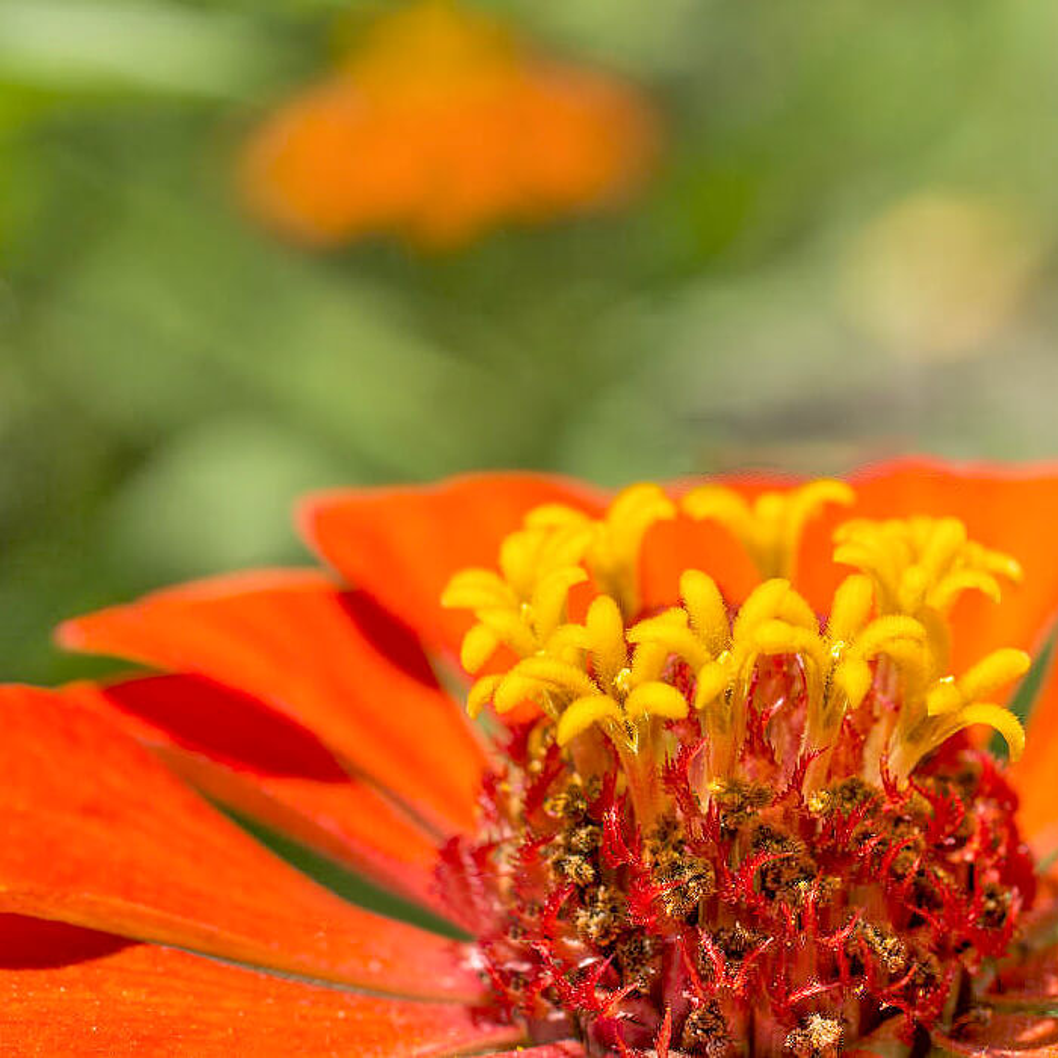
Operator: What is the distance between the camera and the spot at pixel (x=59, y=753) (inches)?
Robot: 3.0 inches
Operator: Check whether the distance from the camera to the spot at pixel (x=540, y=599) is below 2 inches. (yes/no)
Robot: no
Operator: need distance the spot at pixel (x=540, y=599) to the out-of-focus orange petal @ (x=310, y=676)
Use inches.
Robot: 0.5 inches
